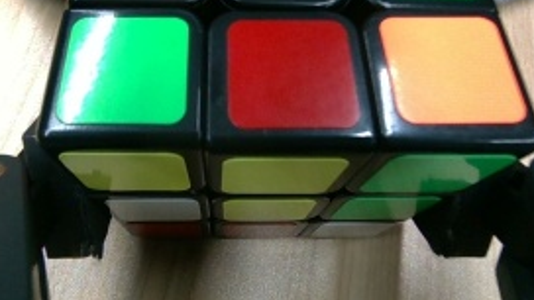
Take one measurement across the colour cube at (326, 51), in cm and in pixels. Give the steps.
Physical span ≈ 5.6 cm
Endpoints: (55, 51), (511, 51)
Span in the image = 511 - 55 = 456 px
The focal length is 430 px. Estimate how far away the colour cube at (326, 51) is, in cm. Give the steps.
Distance = focal length × physical span / span in the image = 430 × 5.6 / 456 = 5.3 cm
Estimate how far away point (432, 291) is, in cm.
9.2
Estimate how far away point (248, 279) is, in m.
0.093
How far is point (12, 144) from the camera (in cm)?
10.6
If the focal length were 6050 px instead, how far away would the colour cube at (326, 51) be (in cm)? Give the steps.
Distance = focal length × physical span / span in the image = 6050 × 5.6 / 456 = 74.3 cm
